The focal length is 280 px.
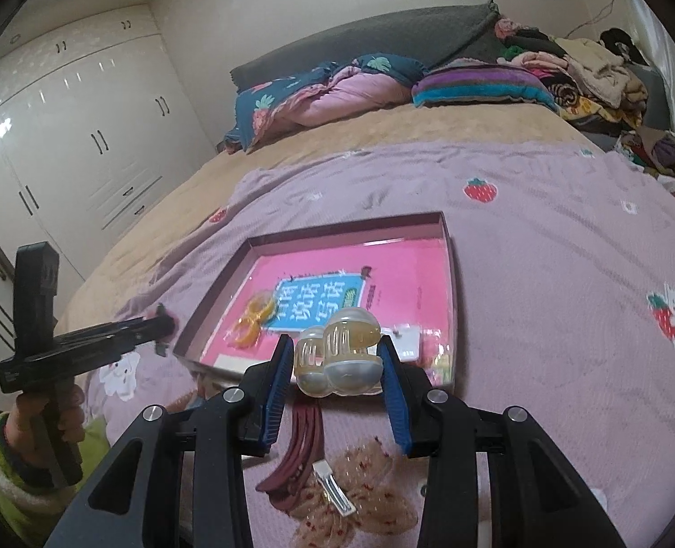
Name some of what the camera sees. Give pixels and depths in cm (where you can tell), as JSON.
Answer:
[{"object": "white earring card", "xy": [407, 339], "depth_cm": 23.7}, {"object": "tray", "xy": [451, 267], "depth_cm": 25.8}, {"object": "wardrobe", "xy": [81, 128]}, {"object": "silver clip", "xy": [335, 488], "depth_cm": 14.9}, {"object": "dark red hair clip", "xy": [301, 447], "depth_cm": 19.1}]

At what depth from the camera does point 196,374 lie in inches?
11.70

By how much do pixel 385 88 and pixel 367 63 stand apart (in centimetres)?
16.6

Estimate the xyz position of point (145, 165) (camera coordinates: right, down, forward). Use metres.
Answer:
(-1.713, -0.979, 1.888)

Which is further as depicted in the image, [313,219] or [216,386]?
[313,219]

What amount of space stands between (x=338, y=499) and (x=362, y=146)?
798mm

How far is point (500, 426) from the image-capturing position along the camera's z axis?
63 millimetres

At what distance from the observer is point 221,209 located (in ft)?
2.03

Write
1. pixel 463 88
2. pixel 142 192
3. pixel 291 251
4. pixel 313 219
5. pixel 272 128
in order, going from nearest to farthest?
pixel 291 251 < pixel 313 219 < pixel 463 88 < pixel 272 128 < pixel 142 192

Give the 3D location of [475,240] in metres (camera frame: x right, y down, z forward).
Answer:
(0.174, -0.042, 0.317)

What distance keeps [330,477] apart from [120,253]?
3.890 feet

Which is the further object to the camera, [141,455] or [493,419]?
[493,419]

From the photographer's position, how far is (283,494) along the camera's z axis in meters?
0.15

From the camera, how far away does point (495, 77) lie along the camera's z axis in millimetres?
754

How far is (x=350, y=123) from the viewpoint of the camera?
1.05 metres

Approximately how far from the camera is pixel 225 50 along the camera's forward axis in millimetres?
1759

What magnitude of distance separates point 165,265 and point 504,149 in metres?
0.79

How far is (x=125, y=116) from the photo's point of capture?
5.204ft
